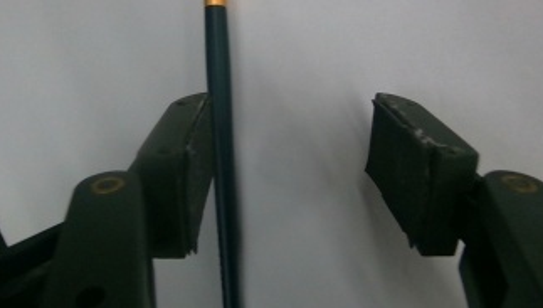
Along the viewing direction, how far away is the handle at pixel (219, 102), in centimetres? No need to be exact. Approximately 12 cm
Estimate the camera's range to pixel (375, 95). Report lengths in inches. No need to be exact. Approximately 4 in
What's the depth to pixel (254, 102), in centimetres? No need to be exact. Approximately 12 cm
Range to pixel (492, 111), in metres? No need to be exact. Approximately 0.11 m
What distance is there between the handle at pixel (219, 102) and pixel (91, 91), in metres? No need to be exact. Approximately 0.05 m
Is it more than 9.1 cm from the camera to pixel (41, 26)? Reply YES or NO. YES
